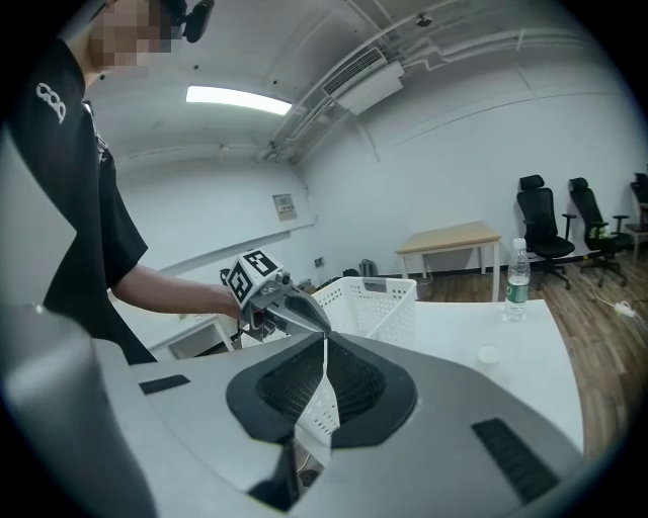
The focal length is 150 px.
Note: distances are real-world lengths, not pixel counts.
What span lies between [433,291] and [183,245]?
12.029 ft

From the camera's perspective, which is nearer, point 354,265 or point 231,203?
point 231,203

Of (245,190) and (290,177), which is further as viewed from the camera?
(290,177)

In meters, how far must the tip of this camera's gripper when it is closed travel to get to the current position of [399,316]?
0.216

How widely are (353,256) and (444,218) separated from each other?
5.962 ft

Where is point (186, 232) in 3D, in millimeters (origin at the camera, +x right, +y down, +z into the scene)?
(-2120, -404, 1858)

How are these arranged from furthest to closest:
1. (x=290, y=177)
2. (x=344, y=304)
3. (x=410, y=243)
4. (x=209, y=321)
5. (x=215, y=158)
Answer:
1. (x=290, y=177)
2. (x=215, y=158)
3. (x=410, y=243)
4. (x=209, y=321)
5. (x=344, y=304)

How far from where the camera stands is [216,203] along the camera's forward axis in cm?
218.4

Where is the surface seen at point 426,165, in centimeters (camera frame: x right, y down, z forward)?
(145.9, -134.3, 176.9)

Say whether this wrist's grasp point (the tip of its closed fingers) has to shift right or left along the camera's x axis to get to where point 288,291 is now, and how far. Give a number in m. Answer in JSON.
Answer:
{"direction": "left", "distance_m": 0.064}

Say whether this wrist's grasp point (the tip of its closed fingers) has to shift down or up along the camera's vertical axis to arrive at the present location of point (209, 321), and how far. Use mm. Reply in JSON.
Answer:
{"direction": "down", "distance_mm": 583}

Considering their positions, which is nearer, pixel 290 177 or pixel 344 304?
pixel 344 304

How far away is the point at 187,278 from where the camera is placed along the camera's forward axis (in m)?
1.844

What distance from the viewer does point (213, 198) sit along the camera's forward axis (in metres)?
2.149

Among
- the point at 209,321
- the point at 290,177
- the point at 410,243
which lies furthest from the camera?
the point at 290,177

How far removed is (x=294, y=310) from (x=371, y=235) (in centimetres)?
272.2

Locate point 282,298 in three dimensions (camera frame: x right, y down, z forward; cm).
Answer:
(-7.5, 7.1, 26.0)

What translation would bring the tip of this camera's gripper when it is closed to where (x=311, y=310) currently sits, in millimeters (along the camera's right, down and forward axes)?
(-18, 40, 160)

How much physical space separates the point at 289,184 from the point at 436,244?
3.072m

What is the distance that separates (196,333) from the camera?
180.5 centimetres

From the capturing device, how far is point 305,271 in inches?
129.19

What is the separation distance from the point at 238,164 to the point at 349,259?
2.984 m

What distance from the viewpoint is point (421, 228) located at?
2.140 meters

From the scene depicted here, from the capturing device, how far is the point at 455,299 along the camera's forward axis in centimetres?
147.6

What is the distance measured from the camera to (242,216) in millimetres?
2480

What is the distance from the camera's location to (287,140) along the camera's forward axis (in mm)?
2411

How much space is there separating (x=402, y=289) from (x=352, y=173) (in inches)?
109.88
